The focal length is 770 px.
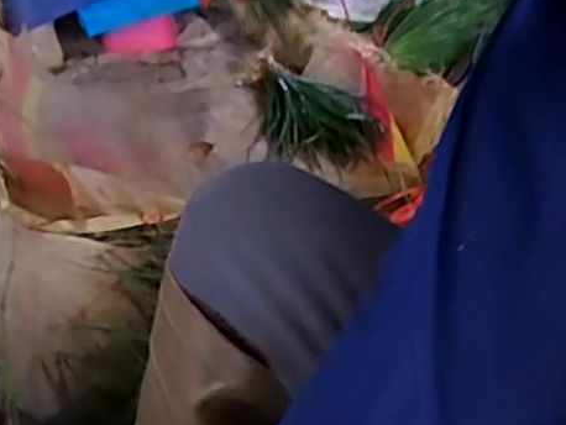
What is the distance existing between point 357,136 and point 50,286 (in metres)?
0.85

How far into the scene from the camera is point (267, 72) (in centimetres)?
206.7

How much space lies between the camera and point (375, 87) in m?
1.87

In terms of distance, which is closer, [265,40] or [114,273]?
[114,273]

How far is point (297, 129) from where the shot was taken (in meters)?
1.74

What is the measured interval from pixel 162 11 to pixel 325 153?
2.916ft

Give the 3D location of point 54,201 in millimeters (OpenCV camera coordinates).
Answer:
(-358, -16, 1228)

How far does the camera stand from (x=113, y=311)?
1.08 metres

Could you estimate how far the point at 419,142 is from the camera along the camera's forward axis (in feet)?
5.38

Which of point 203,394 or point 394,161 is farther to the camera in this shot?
point 394,161

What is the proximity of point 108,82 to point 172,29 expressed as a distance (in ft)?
1.23

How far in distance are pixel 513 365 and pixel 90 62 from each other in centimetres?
200.9

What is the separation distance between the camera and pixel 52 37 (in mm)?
2035

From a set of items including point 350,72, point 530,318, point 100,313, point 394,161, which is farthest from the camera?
point 350,72

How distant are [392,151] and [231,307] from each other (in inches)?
48.03

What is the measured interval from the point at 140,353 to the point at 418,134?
0.94 meters

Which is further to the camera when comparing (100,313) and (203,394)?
(100,313)

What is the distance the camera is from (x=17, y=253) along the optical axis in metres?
1.01

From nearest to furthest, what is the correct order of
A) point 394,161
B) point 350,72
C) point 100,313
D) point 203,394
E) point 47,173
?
point 203,394
point 100,313
point 47,173
point 394,161
point 350,72

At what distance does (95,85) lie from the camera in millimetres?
2002

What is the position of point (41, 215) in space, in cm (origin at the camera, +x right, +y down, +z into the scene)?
(-37.7, 0.5, 122.2)

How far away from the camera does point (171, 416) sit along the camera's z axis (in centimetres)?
46.4

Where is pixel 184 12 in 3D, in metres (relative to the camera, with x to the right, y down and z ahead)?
(-0.303, -0.618, 2.413)
